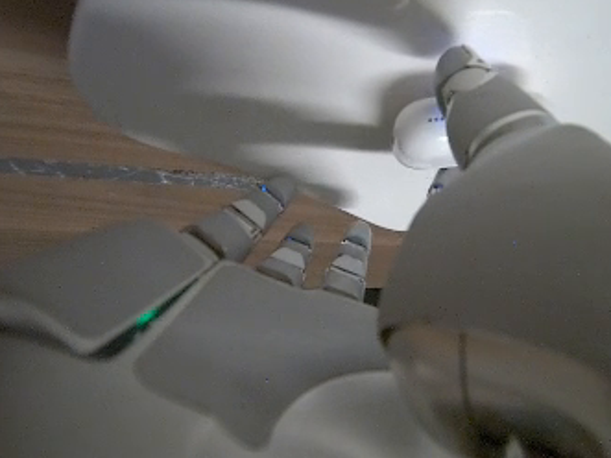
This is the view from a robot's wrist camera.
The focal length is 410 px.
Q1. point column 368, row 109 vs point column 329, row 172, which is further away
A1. Point column 329, row 172.

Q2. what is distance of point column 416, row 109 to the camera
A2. Approx. 14.1 centimetres.

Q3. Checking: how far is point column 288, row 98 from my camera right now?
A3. Approx. 13.8 centimetres.

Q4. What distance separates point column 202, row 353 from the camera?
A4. Approx. 6.4 centimetres.

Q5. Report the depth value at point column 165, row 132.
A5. Approx. 15.2 centimetres.

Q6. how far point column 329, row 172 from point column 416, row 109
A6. Approx. 5.6 centimetres.

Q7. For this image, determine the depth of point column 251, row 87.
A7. Approx. 13.3 centimetres.

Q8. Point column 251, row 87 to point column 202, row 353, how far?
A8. Approx. 9.0 centimetres.

